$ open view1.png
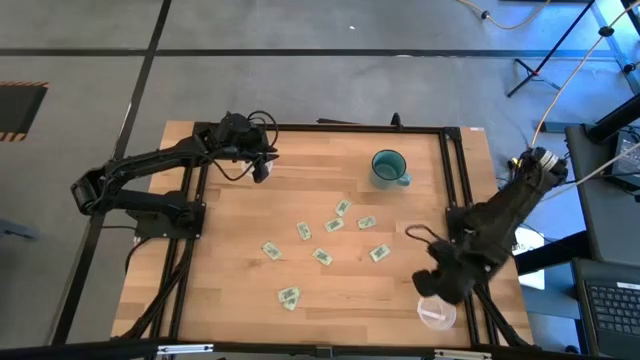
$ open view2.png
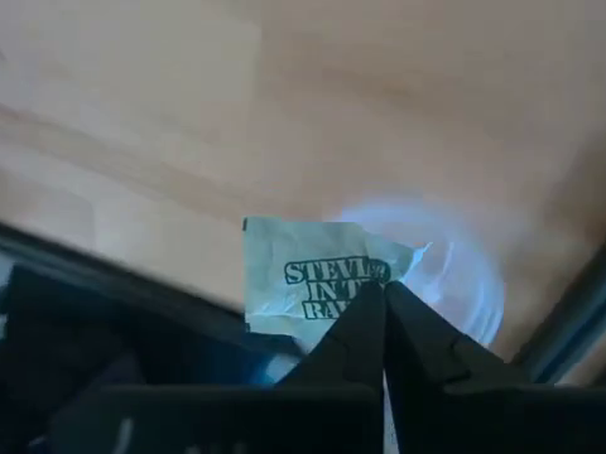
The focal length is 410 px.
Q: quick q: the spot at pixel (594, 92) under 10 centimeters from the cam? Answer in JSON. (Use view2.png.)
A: {"value": false}
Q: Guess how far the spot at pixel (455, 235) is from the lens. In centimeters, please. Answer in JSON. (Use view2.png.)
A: {"value_cm": 22.0}
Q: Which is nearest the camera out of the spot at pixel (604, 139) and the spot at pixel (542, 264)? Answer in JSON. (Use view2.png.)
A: {"value": "spot at pixel (604, 139)"}
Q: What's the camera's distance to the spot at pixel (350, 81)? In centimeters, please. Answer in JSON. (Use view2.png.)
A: {"value_cm": 19.6}
